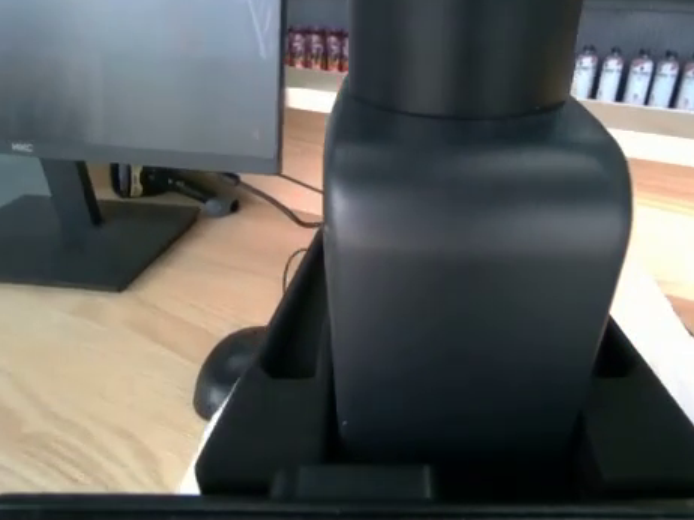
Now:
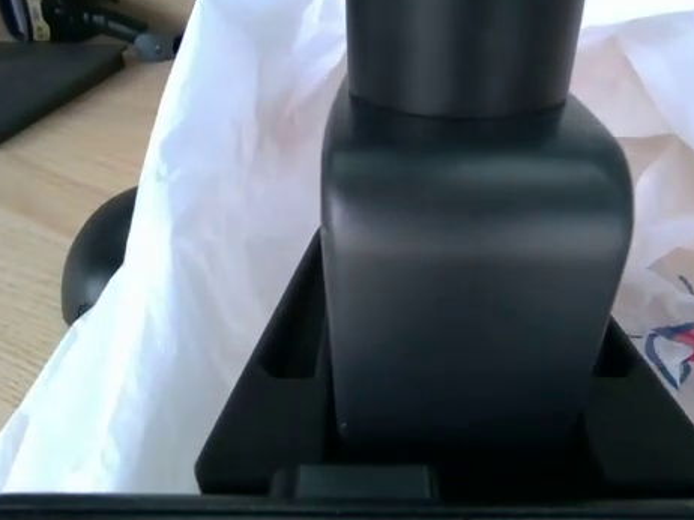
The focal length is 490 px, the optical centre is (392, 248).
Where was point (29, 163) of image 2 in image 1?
[148, 302]
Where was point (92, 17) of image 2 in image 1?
[175, 182]
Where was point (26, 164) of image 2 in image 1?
[147, 304]
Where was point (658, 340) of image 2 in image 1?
hidden
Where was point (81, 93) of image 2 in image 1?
[171, 246]
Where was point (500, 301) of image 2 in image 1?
on the gripper
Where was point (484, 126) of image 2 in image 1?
on the gripper
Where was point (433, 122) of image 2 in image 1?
on the gripper
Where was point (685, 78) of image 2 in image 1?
hidden
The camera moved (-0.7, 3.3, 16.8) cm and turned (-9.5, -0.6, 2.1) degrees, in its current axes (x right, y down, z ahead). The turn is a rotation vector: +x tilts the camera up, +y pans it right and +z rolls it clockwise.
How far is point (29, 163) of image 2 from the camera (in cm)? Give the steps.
Same point in image 1: (148, 302)
Lens distortion: small
Corrected for the turn = (148, 302) rotated by (9.5, 0.6, -2.1) degrees = (156, 229)
Disparity in x = 156 - 29 = 127 px
Pixels from centre = 156 - 392 = -236 px
Depth = (focal length * move right - pixels from centre * move ahead) / disparity = (490 * (-0.7) - (-236) * 16.8) / 127 = (-343 - (-3964.8)) / 127 = 3621.8 / 127 = 28.5 cm
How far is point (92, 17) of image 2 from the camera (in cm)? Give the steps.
Same point in image 1: (175, 182)
Lens distortion: small
Corrected for the turn = (175, 182) rotated by (9.5, 0.6, -2.1) degrees = (170, 105)
Disparity in y = 105 - 17 = 88 px
Pixels from centre = 105 - 248 = -143 px
Depth = (focal length * move down - pixels from centre * move ahead) / disparity = (490 * 3.3 - (-143) * 16.8) / 88 = (1617 - (-2402.4)) / 88 = 4019.4 / 88 = 45.7 cm
